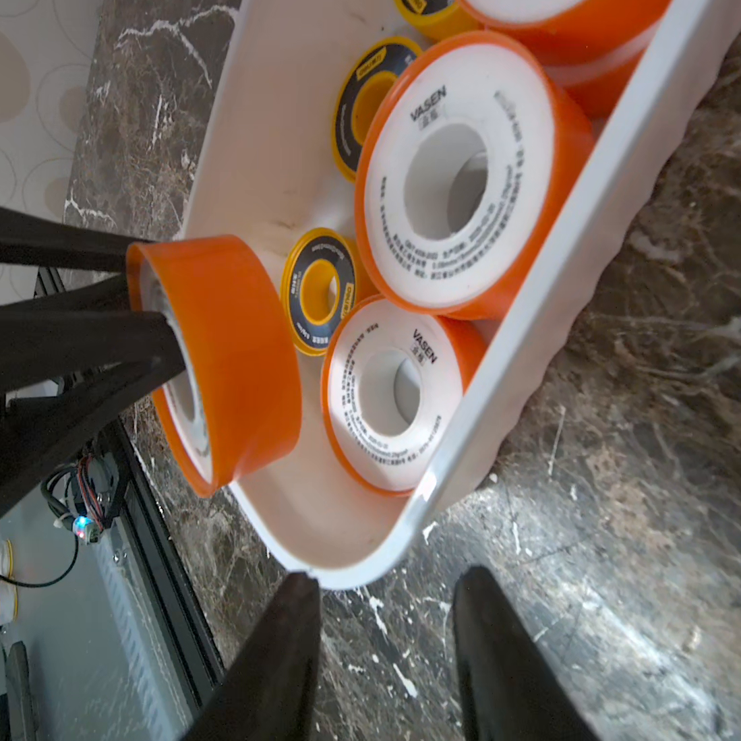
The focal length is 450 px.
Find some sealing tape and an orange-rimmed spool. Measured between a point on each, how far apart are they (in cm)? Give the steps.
Sealing tape: pixel (228, 408), depth ≈ 11.1 cm
Orange-rimmed spool: pixel (475, 119), depth ≈ 12.2 cm
Offset across the image ≈ 9.5 cm
Depth offset = 12.2 - 11.1 = 1.1 cm
Total distance = √(offset across the image² + depth offset²) = √(9.5² + 1.1²) = 9.6 cm
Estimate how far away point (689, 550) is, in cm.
13.1
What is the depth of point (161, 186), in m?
0.380
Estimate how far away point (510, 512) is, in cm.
16.8
